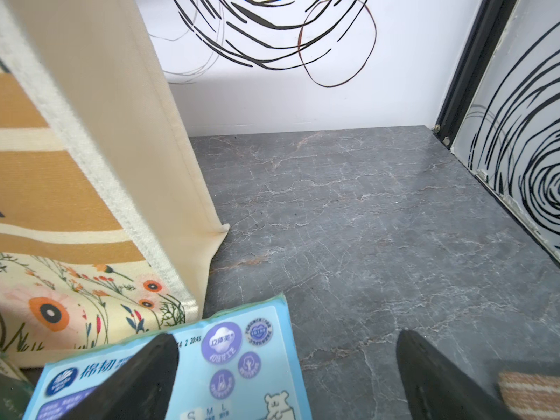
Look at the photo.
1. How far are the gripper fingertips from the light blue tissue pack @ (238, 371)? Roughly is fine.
4cm.
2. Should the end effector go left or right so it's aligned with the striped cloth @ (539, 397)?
Right.
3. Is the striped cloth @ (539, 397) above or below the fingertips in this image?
Below.
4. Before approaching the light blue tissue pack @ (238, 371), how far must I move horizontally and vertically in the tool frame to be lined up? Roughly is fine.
Left by 2cm, down by 3cm.
